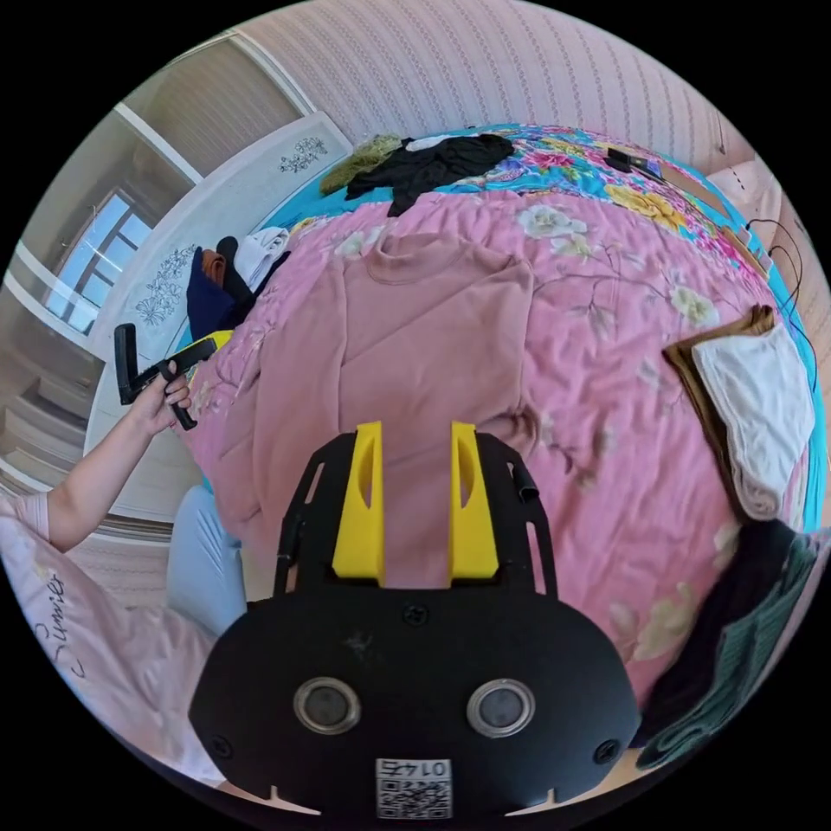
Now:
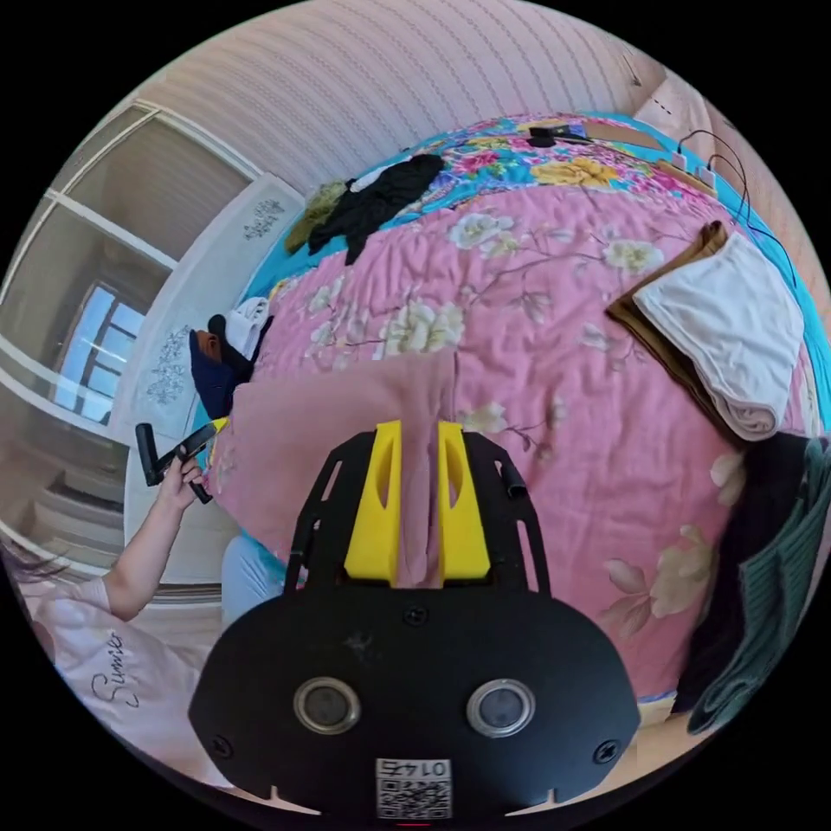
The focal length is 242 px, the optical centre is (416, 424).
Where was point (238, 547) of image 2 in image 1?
[198, 498]
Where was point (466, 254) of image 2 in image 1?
[533, 242]
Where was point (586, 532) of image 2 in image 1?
[604, 570]
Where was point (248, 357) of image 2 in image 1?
[253, 289]
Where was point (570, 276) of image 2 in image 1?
[639, 304]
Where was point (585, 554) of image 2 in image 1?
[597, 591]
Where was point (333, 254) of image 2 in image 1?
[375, 203]
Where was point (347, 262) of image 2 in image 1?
[390, 214]
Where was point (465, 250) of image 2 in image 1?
[533, 238]
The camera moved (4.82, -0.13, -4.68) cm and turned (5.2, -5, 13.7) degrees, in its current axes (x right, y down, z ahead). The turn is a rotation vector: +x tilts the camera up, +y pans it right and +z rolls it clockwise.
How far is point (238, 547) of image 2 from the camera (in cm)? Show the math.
Match in image 1: (198, 498)
Lens distortion: too large to triangulate
Depth by eye ≈ 45.4 cm
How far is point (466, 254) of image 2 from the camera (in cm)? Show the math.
Match in image 1: (533, 242)
Lens distortion: too large to triangulate
Depth by eye ≈ 31.1 cm
